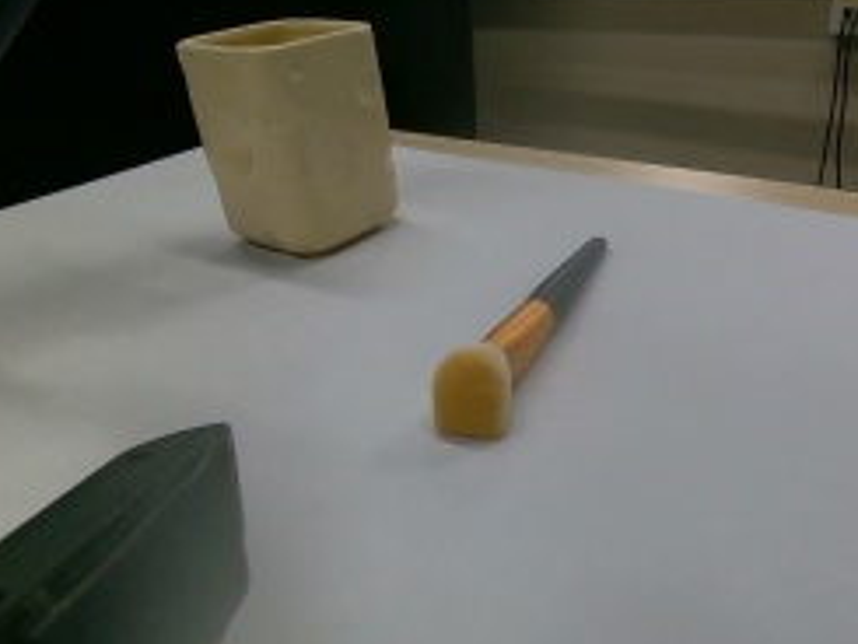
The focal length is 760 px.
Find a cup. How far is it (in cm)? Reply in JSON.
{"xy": [281, 75], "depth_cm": 36.2}
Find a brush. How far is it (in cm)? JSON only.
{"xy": [478, 372], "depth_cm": 26.3}
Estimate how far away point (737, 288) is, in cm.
35.4
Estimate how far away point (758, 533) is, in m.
0.221
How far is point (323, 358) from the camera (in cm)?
32.5
